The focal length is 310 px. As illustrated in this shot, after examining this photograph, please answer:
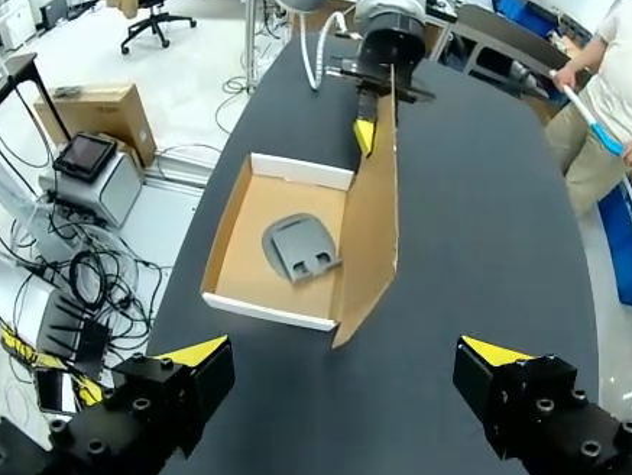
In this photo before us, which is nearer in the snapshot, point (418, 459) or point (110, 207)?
point (418, 459)

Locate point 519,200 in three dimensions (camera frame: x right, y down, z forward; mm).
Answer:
(375, -70, 471)

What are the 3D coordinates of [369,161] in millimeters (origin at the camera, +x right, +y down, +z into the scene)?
(56, -82, 316)

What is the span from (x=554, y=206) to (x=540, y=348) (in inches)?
12.33

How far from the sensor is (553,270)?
409mm

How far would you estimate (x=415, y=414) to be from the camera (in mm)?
295

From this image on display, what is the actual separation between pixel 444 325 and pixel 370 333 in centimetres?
9.9

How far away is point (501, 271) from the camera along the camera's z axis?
39.6cm

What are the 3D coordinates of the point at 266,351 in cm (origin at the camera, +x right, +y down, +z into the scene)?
(-5.6, 12.3, 31.5)

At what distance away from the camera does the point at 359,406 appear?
11.69 inches

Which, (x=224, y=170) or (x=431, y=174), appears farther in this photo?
(x=431, y=174)

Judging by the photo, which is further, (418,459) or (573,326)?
(573,326)

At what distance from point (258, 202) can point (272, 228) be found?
1.85 inches

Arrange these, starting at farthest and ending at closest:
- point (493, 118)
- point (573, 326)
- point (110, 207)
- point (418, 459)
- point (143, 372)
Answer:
1. point (110, 207)
2. point (493, 118)
3. point (573, 326)
4. point (418, 459)
5. point (143, 372)

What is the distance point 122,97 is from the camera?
0.92 metres

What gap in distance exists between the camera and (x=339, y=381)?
1.010 ft

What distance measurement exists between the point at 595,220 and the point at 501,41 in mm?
1513

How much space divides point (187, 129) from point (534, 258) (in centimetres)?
158.3

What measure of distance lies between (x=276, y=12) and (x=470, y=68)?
158.0 centimetres

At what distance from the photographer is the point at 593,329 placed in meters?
0.36

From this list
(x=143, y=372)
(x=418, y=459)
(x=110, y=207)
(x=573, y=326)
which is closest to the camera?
(x=143, y=372)

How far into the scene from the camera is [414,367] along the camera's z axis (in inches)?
12.69

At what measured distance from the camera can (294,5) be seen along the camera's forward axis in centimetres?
40.3
